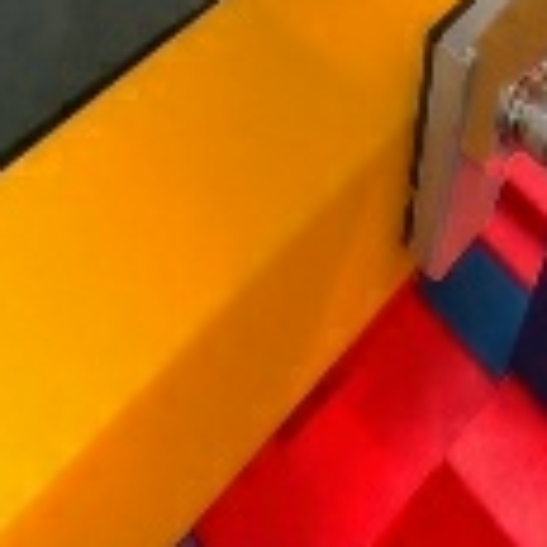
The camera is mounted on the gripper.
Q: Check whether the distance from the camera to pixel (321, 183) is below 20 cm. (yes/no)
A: yes
